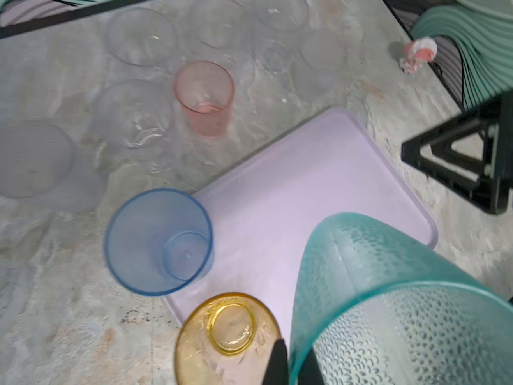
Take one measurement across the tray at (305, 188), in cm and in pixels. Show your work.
True size ~ 38.7 cm
Opposite edges: (173, 314), (393, 167)
Apparent size = sqrt((393 - 173)**2 + (314 - 167)**2) = 265 px
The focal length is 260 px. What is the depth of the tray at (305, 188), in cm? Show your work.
Depth = focal length * true size / apparent size = 260 * 38.7 / 265 = 38.0 cm
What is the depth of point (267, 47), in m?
0.466
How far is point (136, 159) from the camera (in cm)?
37.1
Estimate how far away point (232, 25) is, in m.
0.464
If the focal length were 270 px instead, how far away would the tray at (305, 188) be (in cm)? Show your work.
Depth = focal length * true size / apparent size = 270 * 38.7 / 265 = 39.4 cm
